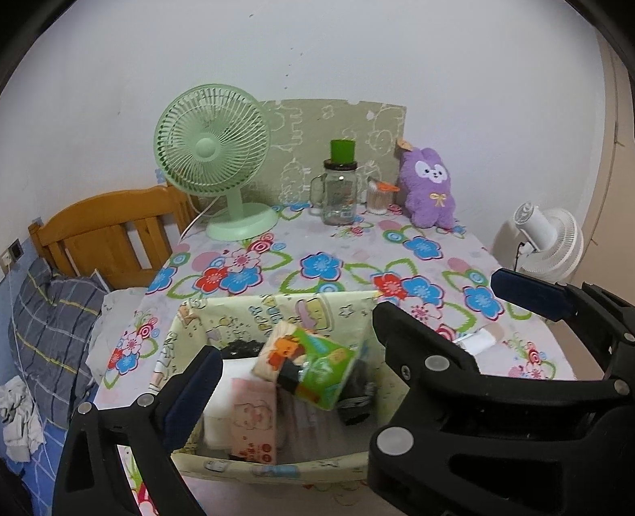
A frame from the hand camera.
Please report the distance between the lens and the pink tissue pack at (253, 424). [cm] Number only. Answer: 16.4
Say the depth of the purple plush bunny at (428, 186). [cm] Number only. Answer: 52.5
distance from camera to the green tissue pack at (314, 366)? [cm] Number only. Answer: 17.3
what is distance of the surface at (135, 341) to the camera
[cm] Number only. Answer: 27.6
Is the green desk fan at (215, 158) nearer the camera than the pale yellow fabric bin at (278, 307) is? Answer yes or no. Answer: No.
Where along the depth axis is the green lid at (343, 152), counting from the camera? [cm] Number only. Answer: 47.0
